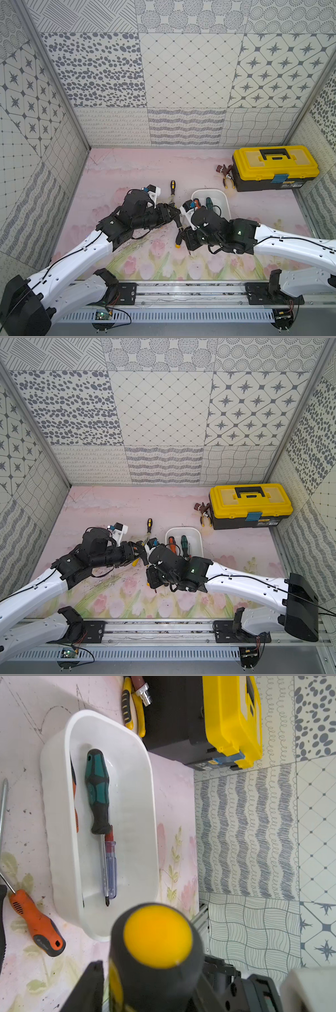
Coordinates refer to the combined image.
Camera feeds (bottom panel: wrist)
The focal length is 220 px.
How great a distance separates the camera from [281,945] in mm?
698

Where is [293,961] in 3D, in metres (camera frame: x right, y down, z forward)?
(0.354, 0.317, 0.688)

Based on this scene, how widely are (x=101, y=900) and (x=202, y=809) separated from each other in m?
0.534

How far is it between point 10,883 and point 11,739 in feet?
0.468

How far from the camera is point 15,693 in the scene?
0.224 metres

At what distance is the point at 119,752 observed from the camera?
33.1 cm

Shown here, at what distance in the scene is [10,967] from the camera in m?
0.212

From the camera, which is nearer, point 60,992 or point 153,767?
point 60,992

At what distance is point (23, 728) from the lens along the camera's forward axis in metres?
0.230

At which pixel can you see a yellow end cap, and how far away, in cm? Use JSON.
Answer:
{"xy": [157, 935], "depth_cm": 6.0}

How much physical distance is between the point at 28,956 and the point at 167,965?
0.250 metres

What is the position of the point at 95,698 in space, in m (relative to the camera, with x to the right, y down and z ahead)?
(-0.113, -0.207, 0.330)

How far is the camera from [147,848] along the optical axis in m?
0.358

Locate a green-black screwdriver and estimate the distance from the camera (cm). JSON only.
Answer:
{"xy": [97, 791], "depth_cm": 29.1}

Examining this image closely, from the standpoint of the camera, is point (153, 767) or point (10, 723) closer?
point (10, 723)

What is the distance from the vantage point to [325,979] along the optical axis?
90mm

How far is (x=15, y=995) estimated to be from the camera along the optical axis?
216 mm

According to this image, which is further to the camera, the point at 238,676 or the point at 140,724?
the point at 140,724

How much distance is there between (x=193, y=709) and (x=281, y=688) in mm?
433
